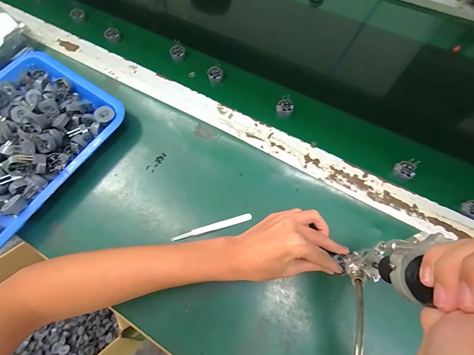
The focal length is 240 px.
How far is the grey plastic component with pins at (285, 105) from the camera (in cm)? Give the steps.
Opposite edges: (284, 95), (284, 116)
True size ≈ 3.6 cm
Apparent size = 116 − 95 = 21 px
Depth = focal length × true size / apparent size = 240 × 3.6 / 21 = 41.1 cm
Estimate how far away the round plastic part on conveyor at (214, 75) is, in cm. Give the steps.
Opposite edges: (215, 65), (215, 83)
True size ≈ 3.2 cm
Apparent size = 83 − 65 = 18 px
Depth = focal length × true size / apparent size = 240 × 3.2 / 18 = 42.7 cm
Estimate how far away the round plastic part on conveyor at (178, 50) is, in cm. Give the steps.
Opposite edges: (177, 40), (177, 61)
True size ≈ 4.0 cm
Apparent size = 61 − 40 = 21 px
Depth = focal length × true size / apparent size = 240 × 4.0 / 21 = 45.7 cm
